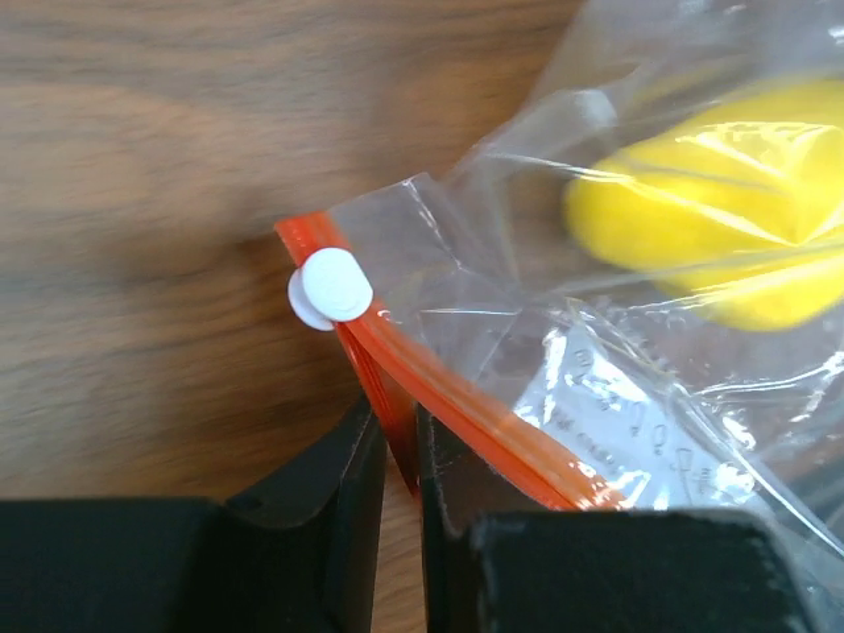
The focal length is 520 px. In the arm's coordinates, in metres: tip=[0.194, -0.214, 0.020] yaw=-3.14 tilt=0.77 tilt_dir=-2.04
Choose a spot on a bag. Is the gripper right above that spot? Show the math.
Bag: pixel (611, 300)
Going straight down, the gripper lands at: (387, 393)
Gap right in the picture ≈ 0.085 m
Gap up in the picture ≈ 0.026 m
Picture right, in the arm's axes = (cos(yaw), sin(yaw)) = (cos(-3.14), sin(-3.14)) = (-1.000, -0.002)
Picture up, in the arm's axes = (-sin(yaw), cos(yaw)) = (0.002, -1.000)
Move = gap right · picture right + gap up · picture up = 0.085 · (-1.000, -0.002) + 0.026 · (0.002, -1.000) = (-0.085, -0.026) m
Target = tip + move = (0.194, -0.214) + (-0.085, -0.026) = (0.109, -0.240) m
Distance to move = √((-0.085)² + (-0.026)²) = 0.089 m
Lined up (within 0.02 m)? 0.089 ≥ 0.02, so no
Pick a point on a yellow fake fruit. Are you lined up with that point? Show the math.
Yellow fake fruit: pixel (740, 187)
Going straight down, the gripper lands at: (387, 393)
Gap right in the picture ≈ 0.108 m
Gap up in the picture ≈ 0.065 m
Picture right, in the arm's axes = (cos(yaw), sin(yaw)) = (cos(-3.14), sin(-3.14)) = (-1.000, -0.002)
Picture up, in the arm's axes = (-sin(yaw), cos(yaw)) = (0.002, -1.000)
Move = gap right · picture right + gap up · picture up = 0.108 · (-1.000, -0.002) + 0.065 · (0.002, -1.000) = (-0.108, -0.065) m
Target = tip + move = (0.194, -0.214) + (-0.108, -0.065) = (0.086, -0.279) m
Distance to move = √((-0.108)² + (-0.065)²) = 0.126 m
Lined up (within 0.02 m)? 0.126 ≥ 0.02, so no
